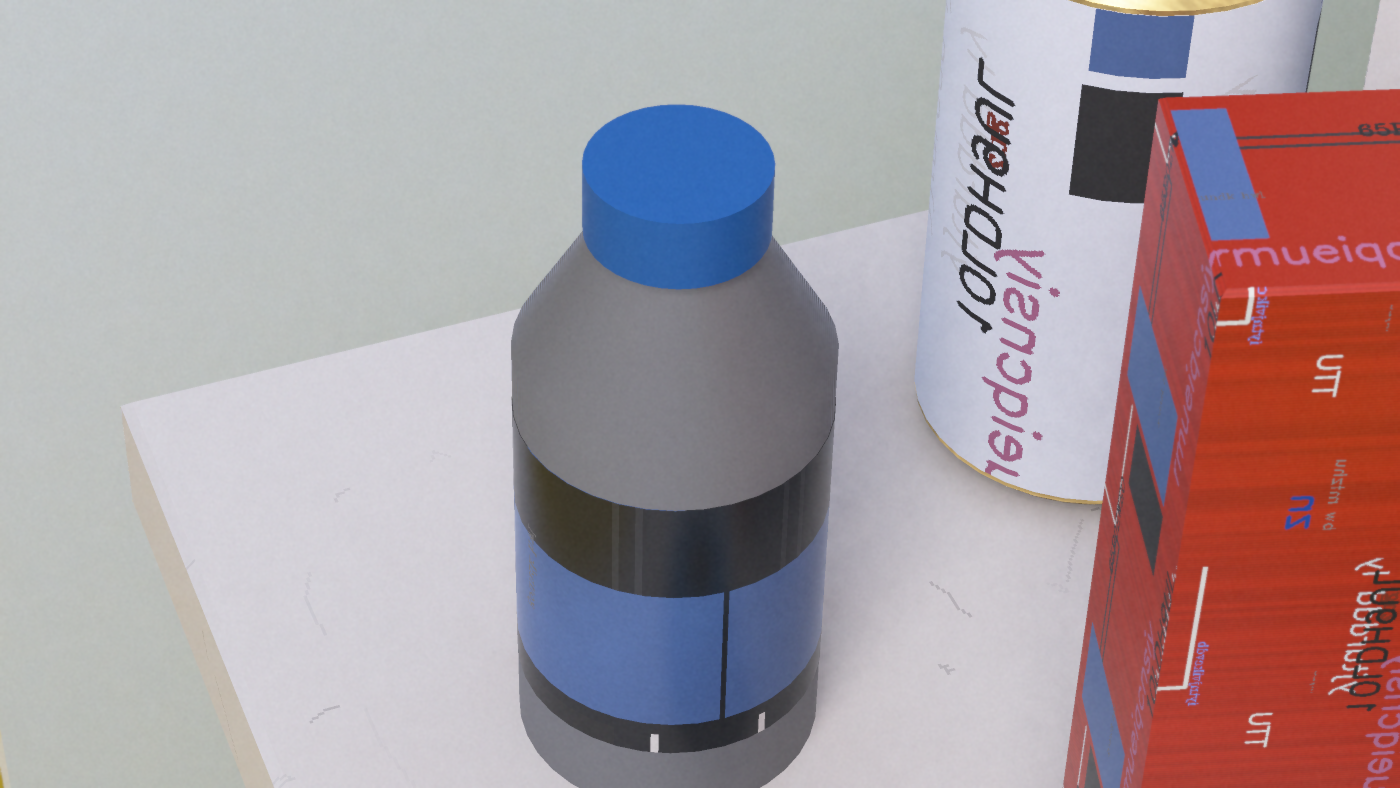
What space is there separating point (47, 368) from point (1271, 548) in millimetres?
581

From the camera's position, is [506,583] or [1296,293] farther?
[506,583]

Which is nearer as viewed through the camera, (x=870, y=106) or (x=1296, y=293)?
(x=1296, y=293)

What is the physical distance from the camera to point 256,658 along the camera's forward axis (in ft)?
1.986

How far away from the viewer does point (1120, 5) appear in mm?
558

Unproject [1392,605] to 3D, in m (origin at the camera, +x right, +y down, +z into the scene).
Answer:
(0.091, 0.028, 0.440)

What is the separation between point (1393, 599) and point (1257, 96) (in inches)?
2.71

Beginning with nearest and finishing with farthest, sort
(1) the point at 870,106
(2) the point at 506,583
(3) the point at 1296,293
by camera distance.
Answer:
(3) the point at 1296,293
(2) the point at 506,583
(1) the point at 870,106

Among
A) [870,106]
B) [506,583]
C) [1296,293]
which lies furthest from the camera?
[870,106]

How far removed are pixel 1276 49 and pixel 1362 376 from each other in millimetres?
171

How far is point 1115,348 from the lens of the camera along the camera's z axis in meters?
0.607

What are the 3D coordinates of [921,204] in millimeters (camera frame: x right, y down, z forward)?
(69, -59, 1041)

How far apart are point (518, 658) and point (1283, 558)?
194mm

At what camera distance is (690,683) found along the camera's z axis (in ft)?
1.834

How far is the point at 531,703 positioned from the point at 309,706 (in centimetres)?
4.2

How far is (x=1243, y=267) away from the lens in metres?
0.405

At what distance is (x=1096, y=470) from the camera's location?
62.8 centimetres

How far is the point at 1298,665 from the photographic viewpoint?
447mm

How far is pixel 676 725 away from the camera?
0.566 metres

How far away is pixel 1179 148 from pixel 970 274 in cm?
19.1

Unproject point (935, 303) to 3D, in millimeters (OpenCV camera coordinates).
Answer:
(44, -17, 630)

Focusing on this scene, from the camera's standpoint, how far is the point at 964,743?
1.947 feet
